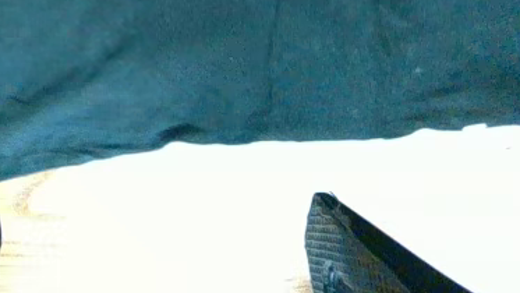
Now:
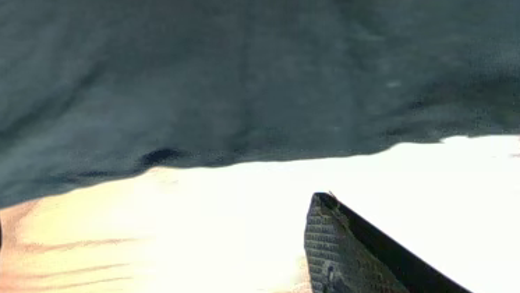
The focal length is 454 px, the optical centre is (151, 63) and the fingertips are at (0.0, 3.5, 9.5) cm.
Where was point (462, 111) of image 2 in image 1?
[485, 99]
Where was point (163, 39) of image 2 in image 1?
[192, 16]
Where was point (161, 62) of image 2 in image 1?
[187, 38]
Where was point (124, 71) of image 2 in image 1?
[150, 46]
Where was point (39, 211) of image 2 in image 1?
[56, 179]
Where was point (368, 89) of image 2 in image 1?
[392, 75]
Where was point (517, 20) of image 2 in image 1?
out of view
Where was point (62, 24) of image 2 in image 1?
out of view
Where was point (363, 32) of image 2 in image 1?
[391, 18]
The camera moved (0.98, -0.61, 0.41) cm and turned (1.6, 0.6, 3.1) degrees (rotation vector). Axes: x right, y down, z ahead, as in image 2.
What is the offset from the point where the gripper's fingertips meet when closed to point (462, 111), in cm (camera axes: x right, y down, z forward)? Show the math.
In image 1: (485, 99)
Lens distortion: small
With the camera's turn undone = (485, 99) rotated by (-1.6, -0.6, -3.1) degrees = (480, 94)
Shift in x = 480 - 462 = 18 px
Pixels from centre = 480 - 151 = 329 px
Depth = (focal length × move right - pixels from centre × move ahead) / shift = (454 × 0.98 - 329 × 0.41) / 18 = (444.92 - 134.89) / 18 = 310.03 / 18 = 17.2 cm
Right of the camera = (x - centre x) × depth / focal length = (462 - 151) × 17.2 / 454 = 11.8 cm
Down from the camera = (y - centre y) × depth / focal length = (111 - 63) × 17.2 / 454 = 1.8 cm
From the fingertips = (right, down, depth) - fingertips = (11.8, 1.8, 17.2) - (0.0, 3.5, 9.5) = (11.8, -1.7, 7.7) cm
If I closed now, would that point be between the fingertips? no
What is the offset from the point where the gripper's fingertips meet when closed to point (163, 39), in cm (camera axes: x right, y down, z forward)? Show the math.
In image 1: (192, 16)
Lens distortion: small
With the camera's turn undone = (192, 16) rotated by (-1.6, -0.6, -3.1) degrees = (185, 27)
Shift in x = 185 - 163 = 22 px
Pixels from centre = 185 - 151 = 34 px
Depth = (focal length × move right - pixels from centre × move ahead) / shift = (454 × 0.98 - 34 × 0.41) / 22 = (444.92 - 13.94) / 22 = 430.98 / 22 = 19.6 cm
Right of the camera = (x - centre x) × depth / focal length = (163 - 151) × 19.6 / 454 = 0.5 cm
Down from the camera = (y - centre y) × depth / focal length = (39 - 63) × 19.6 / 454 = -1.0 cm
From the fingertips = (right, down, depth) - fingertips = (0.5, -1.0, 19.6) - (0.0, 3.5, 9.5) = (0.5, -4.5, 10.1) cm
If I closed now, would that point be between the fingertips? no
